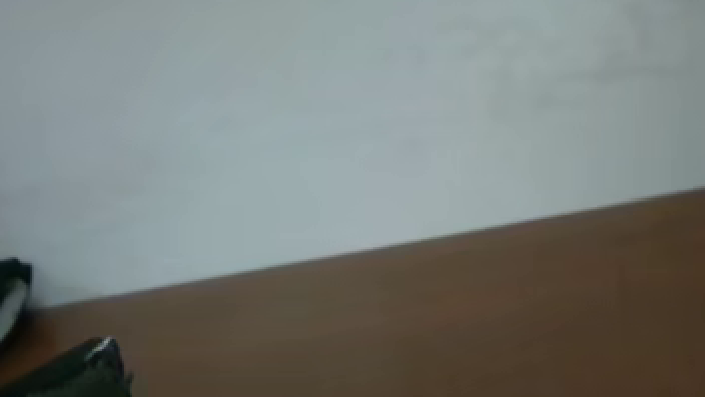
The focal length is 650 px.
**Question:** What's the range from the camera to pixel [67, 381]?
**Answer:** It's about 87 mm away.

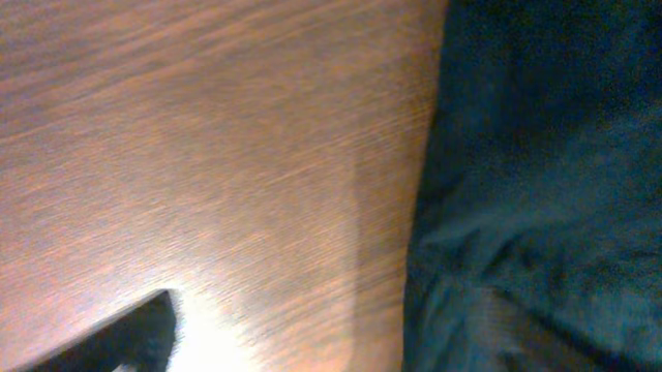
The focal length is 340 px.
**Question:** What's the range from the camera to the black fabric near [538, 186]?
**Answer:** It's about 180 mm away.

